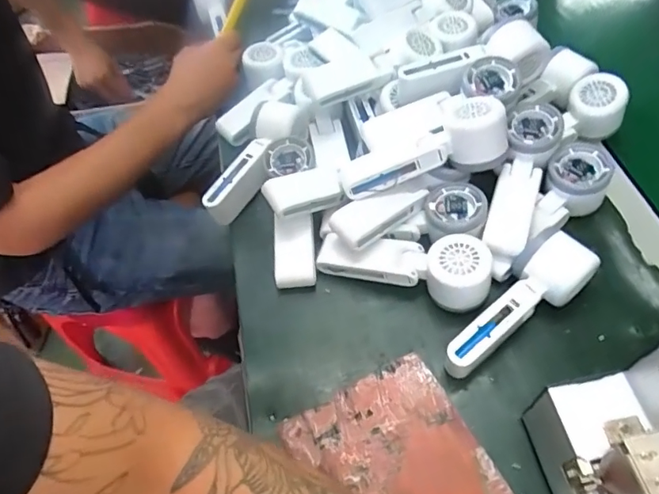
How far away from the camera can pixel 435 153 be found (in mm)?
454

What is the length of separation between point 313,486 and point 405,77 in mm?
406

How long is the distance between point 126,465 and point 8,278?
54.0cm

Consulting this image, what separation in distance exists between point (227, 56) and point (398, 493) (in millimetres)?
548

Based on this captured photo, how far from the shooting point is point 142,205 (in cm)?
79.9

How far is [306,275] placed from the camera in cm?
48.3

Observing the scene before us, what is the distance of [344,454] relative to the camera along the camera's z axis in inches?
14.22

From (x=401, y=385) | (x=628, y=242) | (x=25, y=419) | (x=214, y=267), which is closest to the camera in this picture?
(x=25, y=419)

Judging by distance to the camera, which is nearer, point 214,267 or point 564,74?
point 564,74

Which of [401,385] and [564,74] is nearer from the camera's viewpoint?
[401,385]

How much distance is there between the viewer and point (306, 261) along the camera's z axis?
484 mm

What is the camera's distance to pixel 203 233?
0.738 m

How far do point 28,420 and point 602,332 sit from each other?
1.465 feet

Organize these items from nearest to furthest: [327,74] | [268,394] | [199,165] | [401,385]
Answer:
[401,385], [268,394], [327,74], [199,165]

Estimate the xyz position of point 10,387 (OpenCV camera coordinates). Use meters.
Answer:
(-0.153, 0.067, 0.230)

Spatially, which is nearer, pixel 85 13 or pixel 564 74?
pixel 564 74

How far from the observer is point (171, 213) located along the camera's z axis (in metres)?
0.769

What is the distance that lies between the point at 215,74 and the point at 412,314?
0.429m

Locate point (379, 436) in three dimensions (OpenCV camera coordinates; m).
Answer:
(0.038, 0.145, 0.367)

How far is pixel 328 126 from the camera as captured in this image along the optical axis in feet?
1.917

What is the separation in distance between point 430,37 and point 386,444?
457 millimetres

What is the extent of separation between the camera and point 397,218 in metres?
0.469

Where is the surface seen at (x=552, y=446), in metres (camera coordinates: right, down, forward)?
(0.172, 0.154, 0.370)
